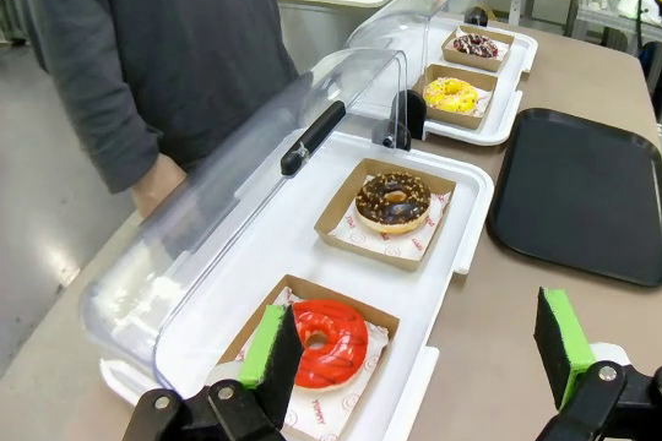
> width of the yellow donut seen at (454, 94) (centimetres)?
around 9.1 cm
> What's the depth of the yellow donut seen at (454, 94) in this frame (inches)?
around 29.0 in
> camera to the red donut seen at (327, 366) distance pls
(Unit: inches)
around 14.6 in
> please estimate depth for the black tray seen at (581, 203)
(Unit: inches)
around 23.1 in
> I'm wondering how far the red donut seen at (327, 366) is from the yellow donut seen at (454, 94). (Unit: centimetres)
around 50.5 cm
